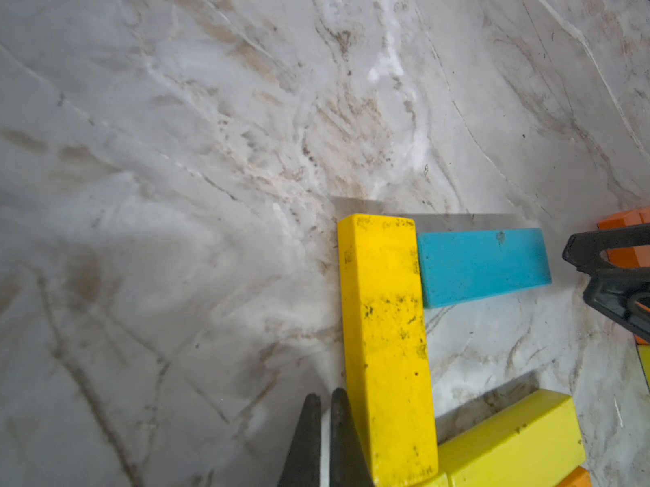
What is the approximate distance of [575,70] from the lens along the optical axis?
24.1cm

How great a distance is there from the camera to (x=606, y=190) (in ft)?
0.754

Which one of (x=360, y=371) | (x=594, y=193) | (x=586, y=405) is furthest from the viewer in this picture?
(x=594, y=193)

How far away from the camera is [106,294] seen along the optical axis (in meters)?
0.077

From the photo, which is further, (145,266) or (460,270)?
(460,270)

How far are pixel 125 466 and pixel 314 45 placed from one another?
15.9cm

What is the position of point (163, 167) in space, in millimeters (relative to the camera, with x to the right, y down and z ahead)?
(-54, -23, 90)

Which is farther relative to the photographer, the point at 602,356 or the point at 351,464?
the point at 602,356

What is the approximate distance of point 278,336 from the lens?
0.096m

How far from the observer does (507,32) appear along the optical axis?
203 mm

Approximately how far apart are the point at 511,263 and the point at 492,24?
16.3 centimetres

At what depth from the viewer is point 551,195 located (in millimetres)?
192

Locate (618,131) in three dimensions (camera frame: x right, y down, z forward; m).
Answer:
(0.264, -0.094, 0.260)

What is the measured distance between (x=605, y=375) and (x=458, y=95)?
0.195m

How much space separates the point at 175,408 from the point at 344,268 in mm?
69

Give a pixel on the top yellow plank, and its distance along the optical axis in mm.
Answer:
(384, 337), 98 mm

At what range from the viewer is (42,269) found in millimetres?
72

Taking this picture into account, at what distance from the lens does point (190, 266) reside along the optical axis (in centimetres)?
8.8
